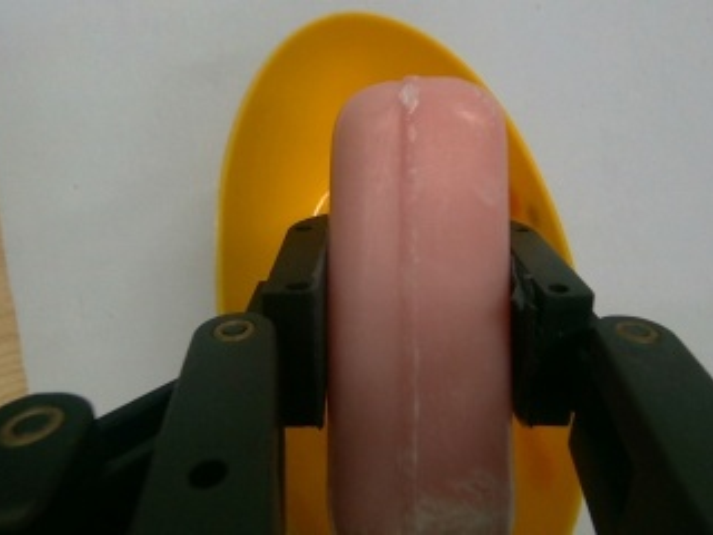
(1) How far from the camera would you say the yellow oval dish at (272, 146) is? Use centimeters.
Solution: ~11.1 cm
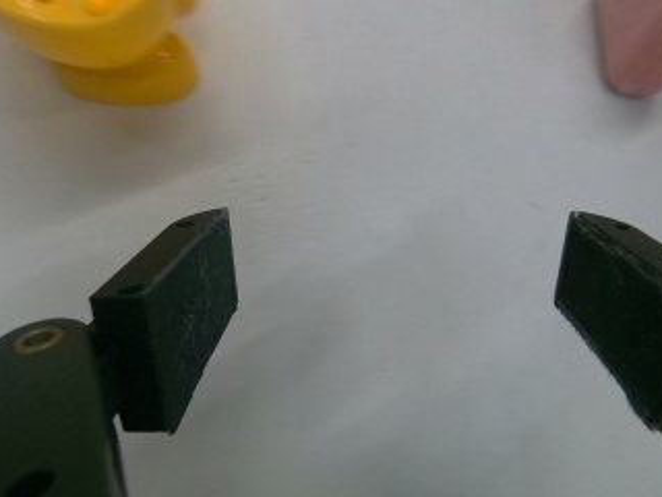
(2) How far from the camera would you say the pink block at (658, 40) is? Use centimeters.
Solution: ~17.6 cm
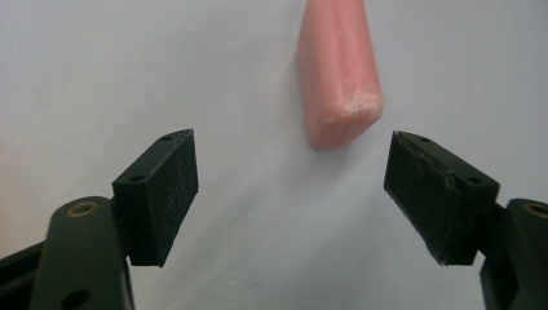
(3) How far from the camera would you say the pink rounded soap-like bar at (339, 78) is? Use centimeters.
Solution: ~12.9 cm
